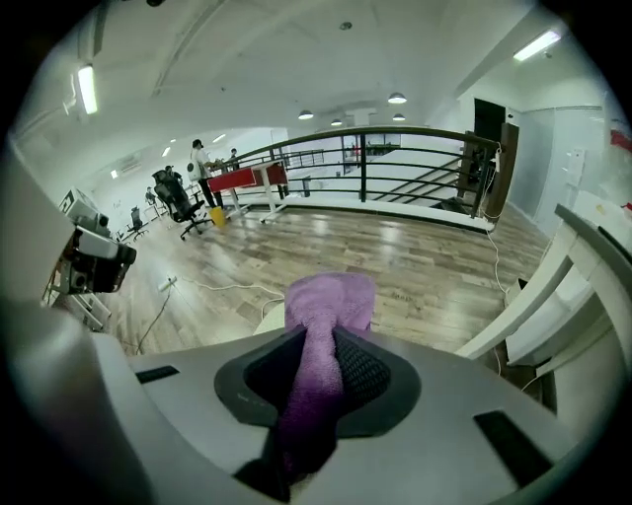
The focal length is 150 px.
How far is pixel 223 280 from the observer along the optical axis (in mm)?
1154

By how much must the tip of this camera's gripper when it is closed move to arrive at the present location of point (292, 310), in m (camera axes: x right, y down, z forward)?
(-0.014, -0.008, 0.010)

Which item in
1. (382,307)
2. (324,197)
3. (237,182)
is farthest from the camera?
(324,197)

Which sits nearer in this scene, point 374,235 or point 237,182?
point 374,235

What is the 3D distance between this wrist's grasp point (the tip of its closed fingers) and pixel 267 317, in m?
0.35

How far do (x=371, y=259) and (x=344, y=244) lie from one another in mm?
316

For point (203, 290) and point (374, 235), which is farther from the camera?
point (374, 235)

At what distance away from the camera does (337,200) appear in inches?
82.44

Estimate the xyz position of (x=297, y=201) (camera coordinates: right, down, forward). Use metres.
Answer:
(-0.341, -0.848, 2.299)

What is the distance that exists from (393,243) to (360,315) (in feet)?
4.37

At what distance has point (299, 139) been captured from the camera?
170.2 centimetres

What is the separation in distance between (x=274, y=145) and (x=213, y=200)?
5.585 feet

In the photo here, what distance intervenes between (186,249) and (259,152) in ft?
6.24

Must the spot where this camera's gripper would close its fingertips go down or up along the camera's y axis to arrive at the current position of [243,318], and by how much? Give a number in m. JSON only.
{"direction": "down", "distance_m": 0.351}

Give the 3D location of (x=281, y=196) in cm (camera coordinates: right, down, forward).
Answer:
(-65.2, -101.8, 248.3)

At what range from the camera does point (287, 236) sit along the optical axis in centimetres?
160.7

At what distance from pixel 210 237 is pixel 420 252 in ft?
8.54

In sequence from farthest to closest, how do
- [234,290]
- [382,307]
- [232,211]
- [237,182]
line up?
[232,211], [237,182], [234,290], [382,307]

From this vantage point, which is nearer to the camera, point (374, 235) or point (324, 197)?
point (374, 235)

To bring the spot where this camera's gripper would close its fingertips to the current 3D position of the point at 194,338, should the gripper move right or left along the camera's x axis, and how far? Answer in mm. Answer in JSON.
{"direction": "left", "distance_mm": 806}

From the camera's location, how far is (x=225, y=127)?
10.613 feet

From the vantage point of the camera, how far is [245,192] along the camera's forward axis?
2.90 meters

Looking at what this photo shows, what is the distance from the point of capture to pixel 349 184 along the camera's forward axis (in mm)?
1980

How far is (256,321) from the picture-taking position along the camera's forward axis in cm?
82.6

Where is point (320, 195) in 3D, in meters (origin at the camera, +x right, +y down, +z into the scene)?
(0.023, -0.963, 2.342)

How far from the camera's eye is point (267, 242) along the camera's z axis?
5.150ft

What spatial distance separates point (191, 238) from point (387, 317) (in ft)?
9.54
